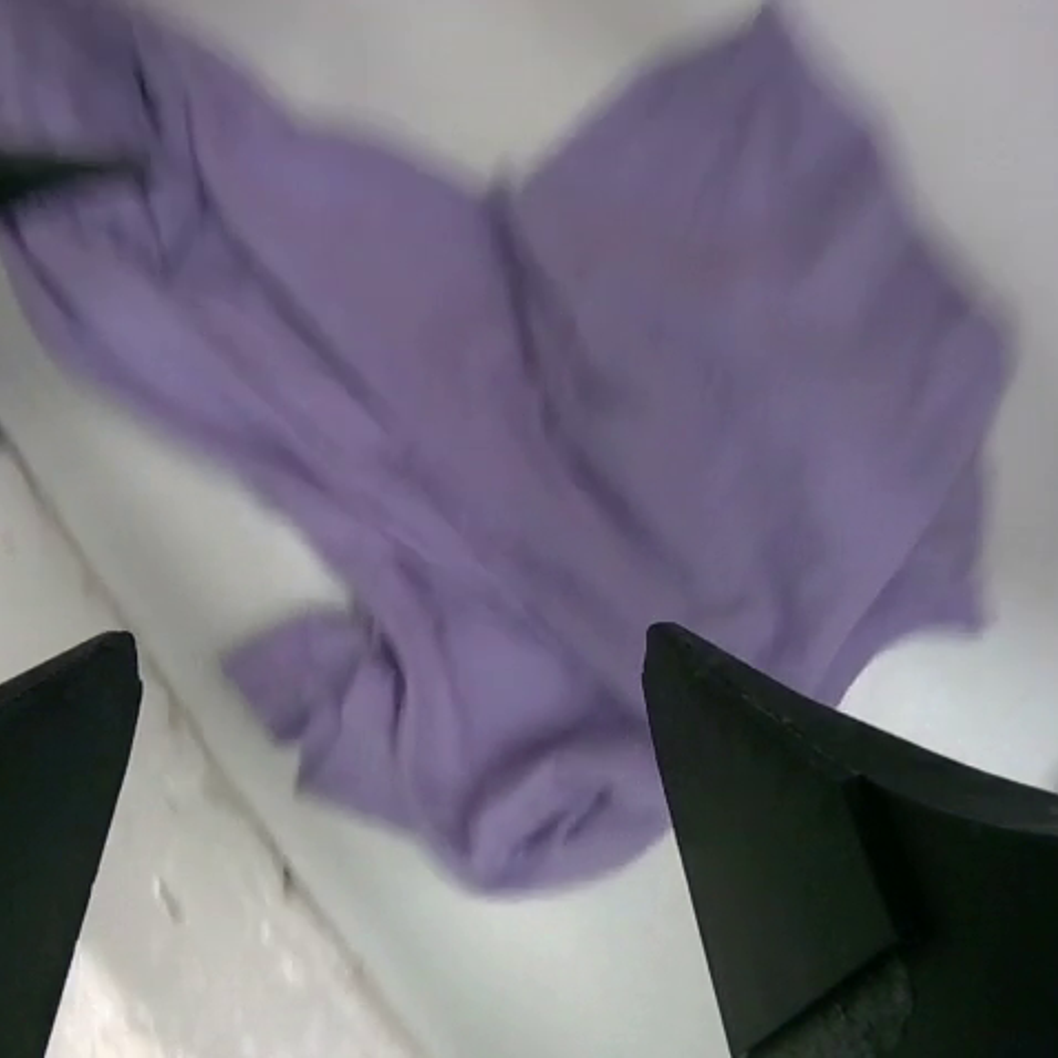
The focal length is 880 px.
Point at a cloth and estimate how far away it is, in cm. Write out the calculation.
Location: (669, 377)
Endpoints: (241, 474), (821, 88)
Apparent span = sqrt((821 - 241)**2 + (474 - 88)**2) = 697 px
Real span ~ 32.4 cm
Distance from the camera = focal length * real span / apparent span = 880 * 32.4 / 697 = 40.9 cm
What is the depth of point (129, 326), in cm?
39.8
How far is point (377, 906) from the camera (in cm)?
40.4
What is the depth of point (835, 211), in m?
0.39
